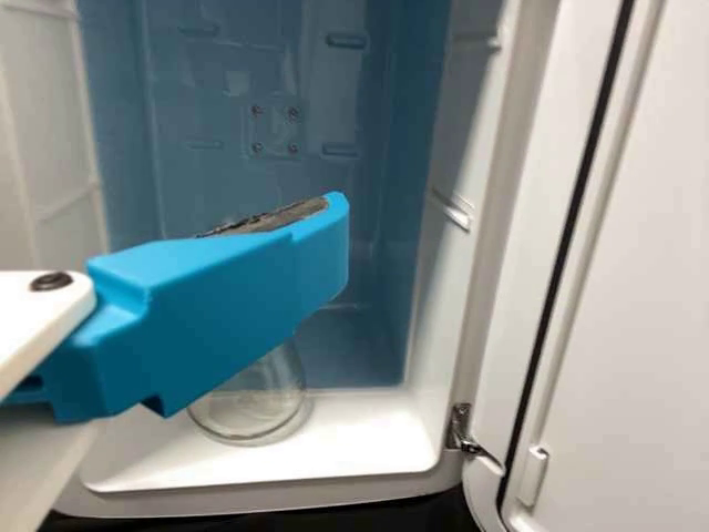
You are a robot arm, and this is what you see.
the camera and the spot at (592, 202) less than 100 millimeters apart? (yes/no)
No.

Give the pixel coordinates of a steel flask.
I can't see the steel flask here.

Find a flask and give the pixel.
(249, 400)

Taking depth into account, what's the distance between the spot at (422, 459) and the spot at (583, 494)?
102 millimeters.

